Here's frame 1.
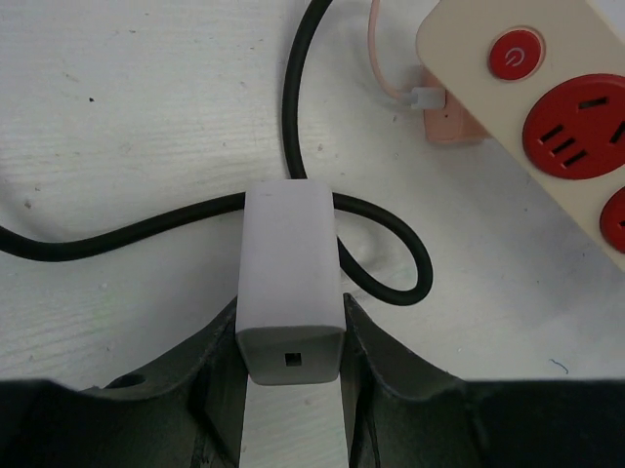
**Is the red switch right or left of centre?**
right

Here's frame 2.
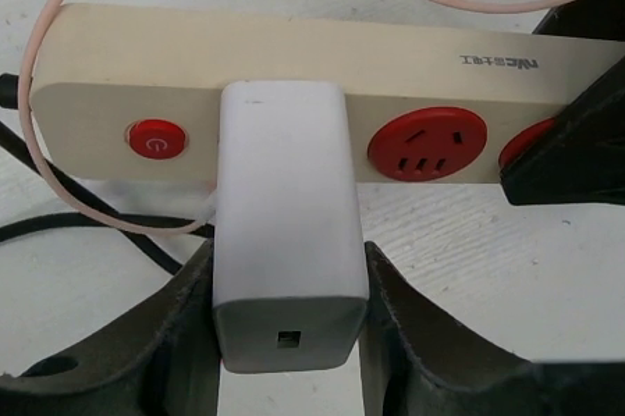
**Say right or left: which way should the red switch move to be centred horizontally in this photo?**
right

